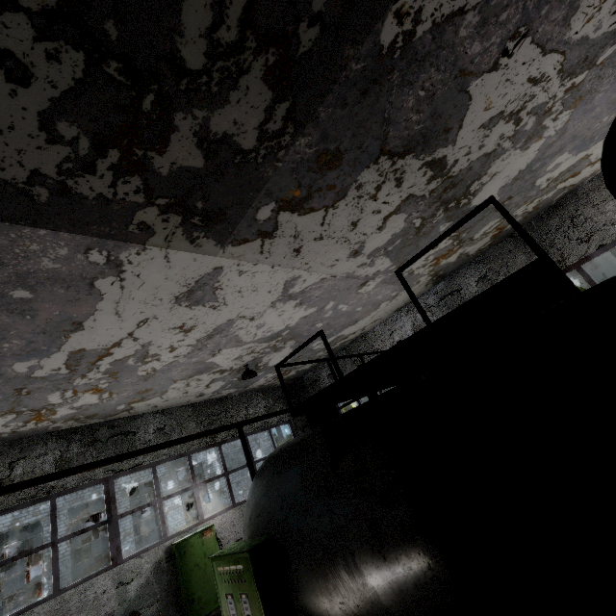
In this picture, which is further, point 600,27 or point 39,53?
point 600,27

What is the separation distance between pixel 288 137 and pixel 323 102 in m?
0.59

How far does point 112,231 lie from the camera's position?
14.0 ft

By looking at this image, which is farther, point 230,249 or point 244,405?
point 244,405

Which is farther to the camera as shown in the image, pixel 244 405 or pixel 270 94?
pixel 244 405

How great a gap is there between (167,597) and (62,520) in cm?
2413

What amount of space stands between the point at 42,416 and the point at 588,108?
14.7 metres

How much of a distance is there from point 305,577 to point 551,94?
8.62 m

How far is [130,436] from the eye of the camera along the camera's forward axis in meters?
11.0

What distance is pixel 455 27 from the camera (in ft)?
11.9

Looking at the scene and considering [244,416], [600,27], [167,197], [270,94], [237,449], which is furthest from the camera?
[237,449]

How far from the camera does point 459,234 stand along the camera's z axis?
8641 mm

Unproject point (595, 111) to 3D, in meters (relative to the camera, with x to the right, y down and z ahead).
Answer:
(5.69, -3.90, 6.10)

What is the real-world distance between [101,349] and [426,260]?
887 centimetres

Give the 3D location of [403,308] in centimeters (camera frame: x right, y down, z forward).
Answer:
(393, 2, 1264)

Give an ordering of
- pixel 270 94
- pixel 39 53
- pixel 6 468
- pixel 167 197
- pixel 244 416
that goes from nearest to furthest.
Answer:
pixel 39 53 → pixel 270 94 → pixel 167 197 → pixel 6 468 → pixel 244 416

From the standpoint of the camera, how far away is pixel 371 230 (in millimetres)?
6738

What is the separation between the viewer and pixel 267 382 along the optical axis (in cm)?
1485

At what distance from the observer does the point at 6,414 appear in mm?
7641

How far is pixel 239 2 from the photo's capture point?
272cm

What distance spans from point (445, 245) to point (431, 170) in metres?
3.68

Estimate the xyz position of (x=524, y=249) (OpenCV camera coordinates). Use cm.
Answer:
(690, -186, 983)

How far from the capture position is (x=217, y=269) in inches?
230
